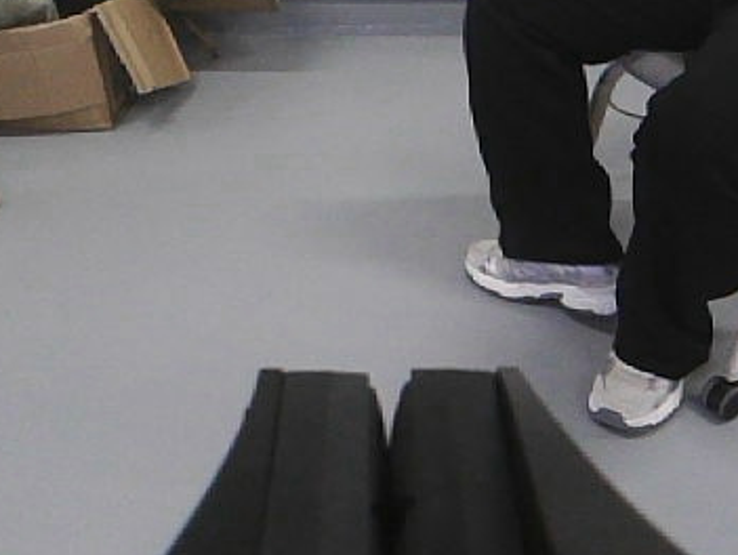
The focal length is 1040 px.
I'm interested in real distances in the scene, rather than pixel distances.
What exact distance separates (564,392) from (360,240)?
1.627 ft

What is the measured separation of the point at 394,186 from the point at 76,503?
888 millimetres

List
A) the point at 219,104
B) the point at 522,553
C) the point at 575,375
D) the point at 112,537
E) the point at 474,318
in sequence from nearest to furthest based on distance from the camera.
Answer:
the point at 522,553, the point at 112,537, the point at 575,375, the point at 474,318, the point at 219,104

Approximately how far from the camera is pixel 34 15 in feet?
6.691

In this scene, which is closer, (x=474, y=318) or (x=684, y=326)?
(x=684, y=326)

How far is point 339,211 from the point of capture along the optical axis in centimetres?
190.6

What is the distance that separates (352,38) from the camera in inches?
102.70

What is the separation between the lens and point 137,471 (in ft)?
4.523

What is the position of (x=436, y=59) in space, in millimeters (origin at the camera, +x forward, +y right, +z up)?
(2489, 162, 527)

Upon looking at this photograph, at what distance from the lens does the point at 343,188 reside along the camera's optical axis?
1.978 m

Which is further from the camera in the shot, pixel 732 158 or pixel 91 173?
pixel 91 173

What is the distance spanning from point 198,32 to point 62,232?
0.844 m

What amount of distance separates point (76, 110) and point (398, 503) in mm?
2171

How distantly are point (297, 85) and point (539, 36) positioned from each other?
99.0 centimetres

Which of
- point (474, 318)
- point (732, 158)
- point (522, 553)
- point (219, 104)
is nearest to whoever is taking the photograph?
point (522, 553)

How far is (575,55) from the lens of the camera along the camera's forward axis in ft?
4.865

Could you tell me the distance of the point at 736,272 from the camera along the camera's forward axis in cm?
123.7

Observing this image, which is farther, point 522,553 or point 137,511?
point 137,511

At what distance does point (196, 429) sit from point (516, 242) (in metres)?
0.567

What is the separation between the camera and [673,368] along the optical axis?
1.404m

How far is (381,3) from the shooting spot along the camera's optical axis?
2569mm

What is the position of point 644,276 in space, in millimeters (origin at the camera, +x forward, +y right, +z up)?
(1302, 343, 1)

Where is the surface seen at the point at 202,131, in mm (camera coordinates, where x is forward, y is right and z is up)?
(2188, -352, 308)
